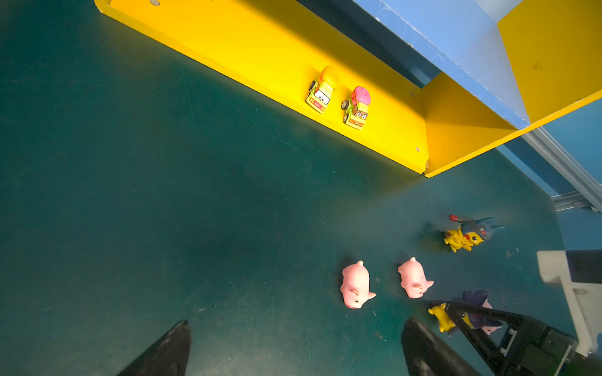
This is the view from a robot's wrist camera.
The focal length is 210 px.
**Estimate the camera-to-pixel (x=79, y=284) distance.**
6.2 inches

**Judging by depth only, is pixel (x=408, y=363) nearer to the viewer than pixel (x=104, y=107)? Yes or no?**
yes

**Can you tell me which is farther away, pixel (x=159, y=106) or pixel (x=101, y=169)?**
pixel (x=159, y=106)

